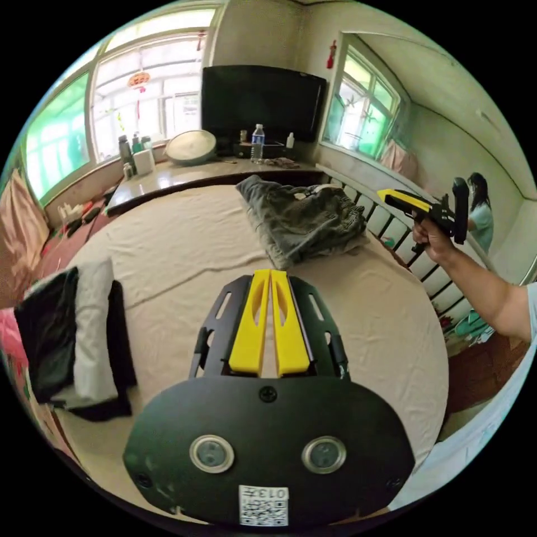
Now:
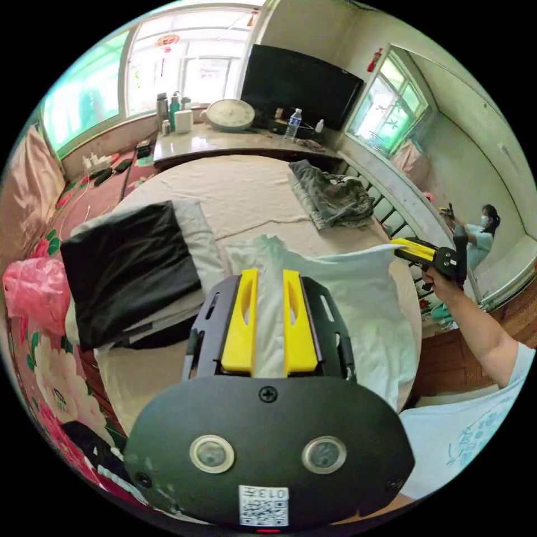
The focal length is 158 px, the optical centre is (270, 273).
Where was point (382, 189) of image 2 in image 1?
[373, 195]
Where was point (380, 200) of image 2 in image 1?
[373, 209]
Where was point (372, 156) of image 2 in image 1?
[355, 161]
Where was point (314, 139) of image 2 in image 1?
[286, 156]
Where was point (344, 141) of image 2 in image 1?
[321, 152]
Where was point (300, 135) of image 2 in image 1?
[269, 154]
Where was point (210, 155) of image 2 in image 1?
[161, 194]
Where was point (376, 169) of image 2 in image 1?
[362, 175]
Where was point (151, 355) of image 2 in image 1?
out of view
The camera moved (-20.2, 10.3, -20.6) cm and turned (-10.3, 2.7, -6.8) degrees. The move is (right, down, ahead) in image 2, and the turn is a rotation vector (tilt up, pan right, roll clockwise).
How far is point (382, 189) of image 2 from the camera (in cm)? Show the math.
Same point in image 1: (373, 195)
Lens distortion: too large to triangulate
Depth ≈ 109.3 cm
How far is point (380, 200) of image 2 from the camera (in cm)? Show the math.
Same point in image 1: (373, 209)
Lens distortion: too large to triangulate
Depth ≈ 114.3 cm
